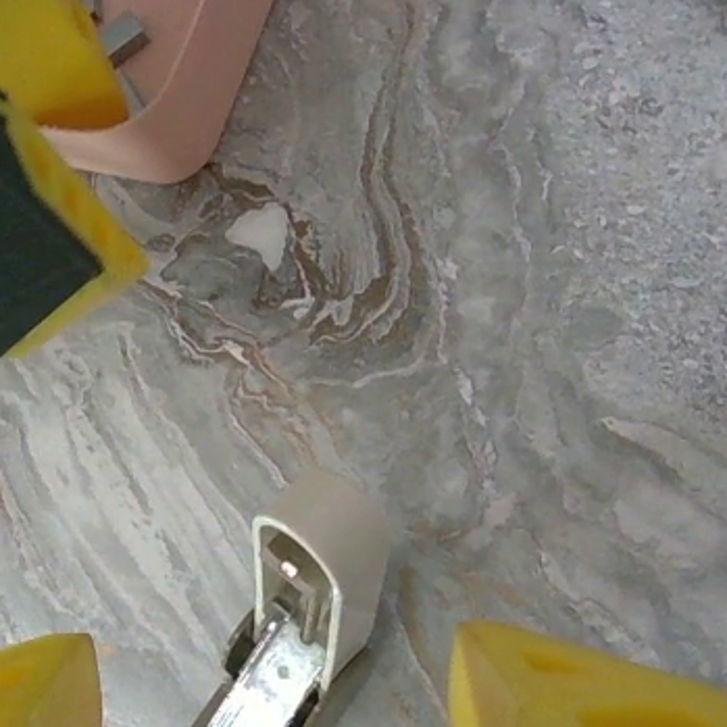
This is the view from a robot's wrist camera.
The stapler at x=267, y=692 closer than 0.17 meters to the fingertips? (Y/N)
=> Y
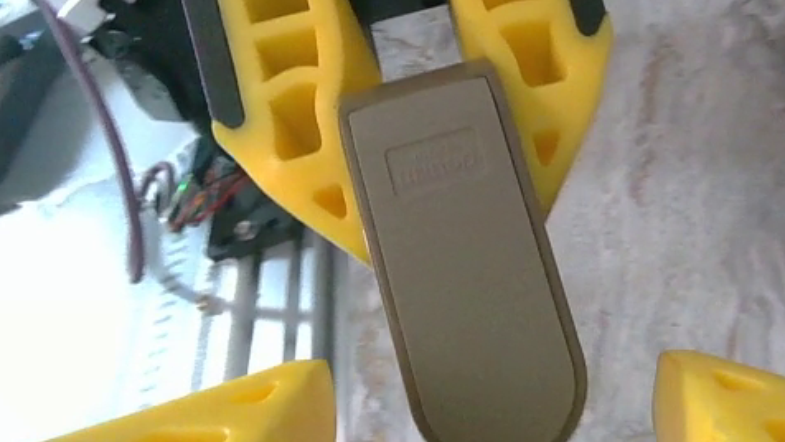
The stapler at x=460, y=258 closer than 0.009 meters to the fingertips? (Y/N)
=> N
